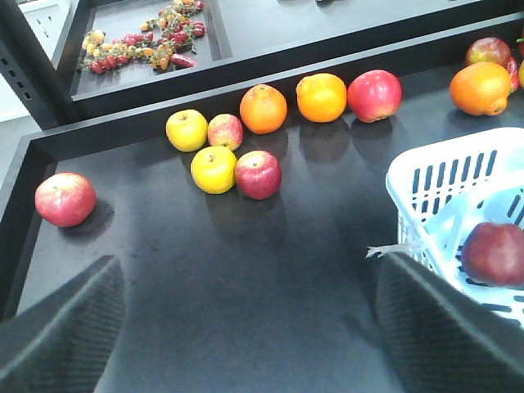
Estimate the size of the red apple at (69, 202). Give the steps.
Physical size ≈ 9.0 cm
Opposite edges: (46, 179), (85, 218)
Apparent size = √((85 - 46)² + (218 - 179)²) = 55 px
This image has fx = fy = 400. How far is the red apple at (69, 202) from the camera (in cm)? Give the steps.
Distance = focal length × physical size / apparent size = 400 × 9.0 / 55 = 65.5 cm
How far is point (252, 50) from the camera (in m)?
1.03
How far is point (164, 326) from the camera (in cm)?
55.1
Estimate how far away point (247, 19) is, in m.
1.14
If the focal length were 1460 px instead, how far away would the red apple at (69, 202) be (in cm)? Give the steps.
Distance = focal length × physical size / apparent size = 1460 × 9.0 / 55 = 238.9 cm
